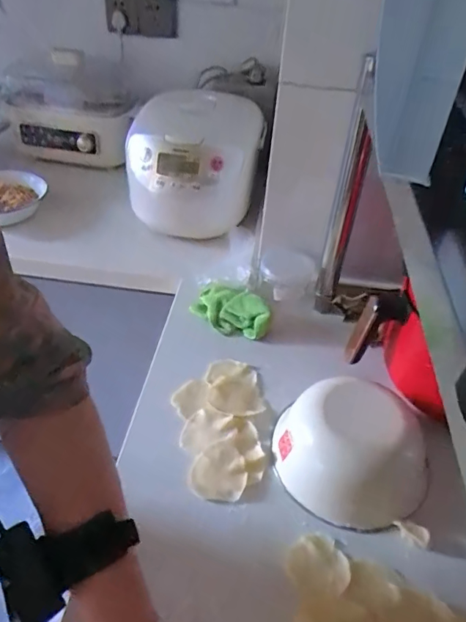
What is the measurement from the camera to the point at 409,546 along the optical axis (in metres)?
0.53

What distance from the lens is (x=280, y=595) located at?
1.590ft

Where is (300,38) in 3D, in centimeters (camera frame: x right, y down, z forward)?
(9.1, -36.5, 64.1)

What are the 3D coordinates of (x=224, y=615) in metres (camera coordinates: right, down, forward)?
(-0.008, 0.299, 0.470)

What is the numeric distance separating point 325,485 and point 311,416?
0.08 m

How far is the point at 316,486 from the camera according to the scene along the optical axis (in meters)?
0.57

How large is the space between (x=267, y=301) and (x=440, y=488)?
36.7 cm

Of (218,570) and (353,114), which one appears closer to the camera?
(218,570)

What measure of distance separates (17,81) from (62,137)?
211 mm

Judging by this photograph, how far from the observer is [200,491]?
1.870 ft

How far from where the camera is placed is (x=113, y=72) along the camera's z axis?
125.7cm

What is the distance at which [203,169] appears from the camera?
86.9cm

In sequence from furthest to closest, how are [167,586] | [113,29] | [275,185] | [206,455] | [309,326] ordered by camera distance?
[113,29]
[275,185]
[309,326]
[206,455]
[167,586]

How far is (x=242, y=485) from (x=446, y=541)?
0.763 ft

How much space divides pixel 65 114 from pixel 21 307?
1.05m

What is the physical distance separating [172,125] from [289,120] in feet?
1.39

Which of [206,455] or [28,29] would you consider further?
[28,29]

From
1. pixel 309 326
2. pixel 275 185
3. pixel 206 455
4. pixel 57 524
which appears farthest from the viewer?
pixel 275 185

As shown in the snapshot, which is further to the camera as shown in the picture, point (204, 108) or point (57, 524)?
point (204, 108)

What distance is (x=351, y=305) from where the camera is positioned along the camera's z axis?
0.77m

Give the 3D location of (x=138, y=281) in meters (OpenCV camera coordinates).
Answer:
(-0.188, -0.059, 0.947)

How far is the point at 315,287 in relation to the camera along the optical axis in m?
0.82

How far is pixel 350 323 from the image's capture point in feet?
2.62
